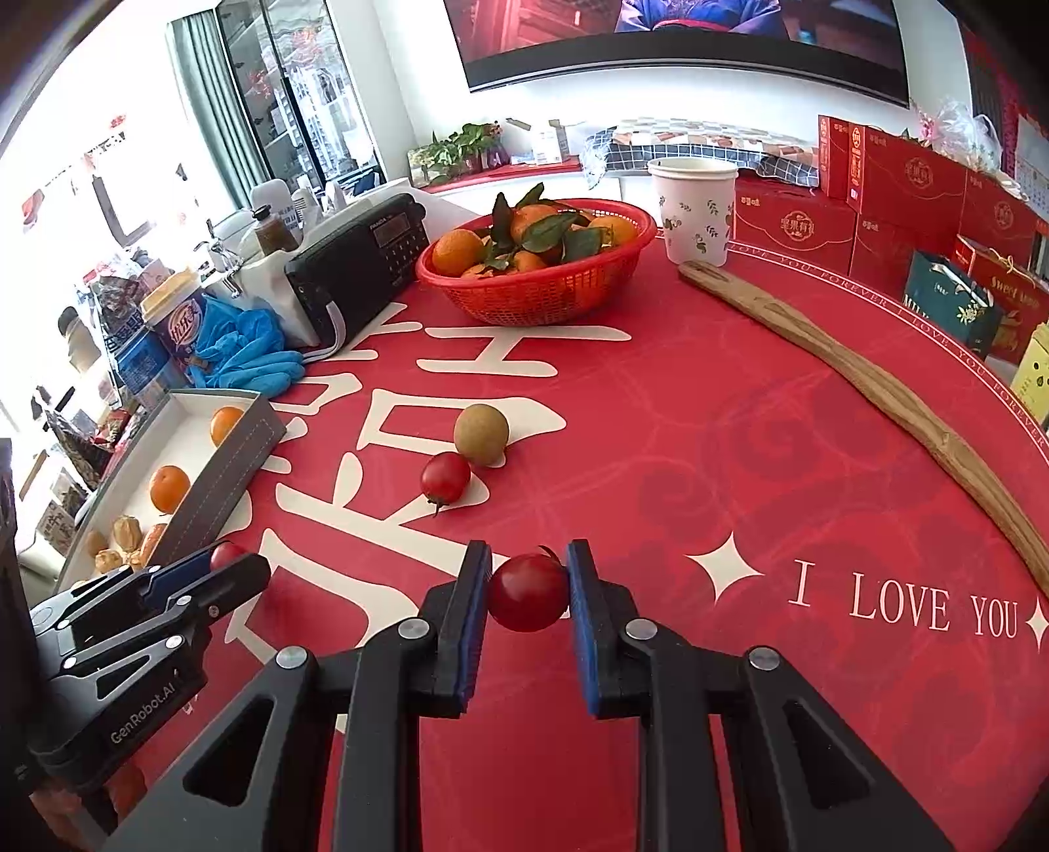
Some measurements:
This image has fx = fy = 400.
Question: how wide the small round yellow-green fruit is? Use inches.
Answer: 1.0 inches, roughly.

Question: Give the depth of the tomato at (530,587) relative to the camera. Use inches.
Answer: 4.1 inches from the camera.

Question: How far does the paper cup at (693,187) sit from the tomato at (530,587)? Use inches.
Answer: Somewhere around 11.0 inches.

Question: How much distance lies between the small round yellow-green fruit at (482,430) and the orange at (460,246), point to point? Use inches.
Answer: Approximately 6.2 inches.

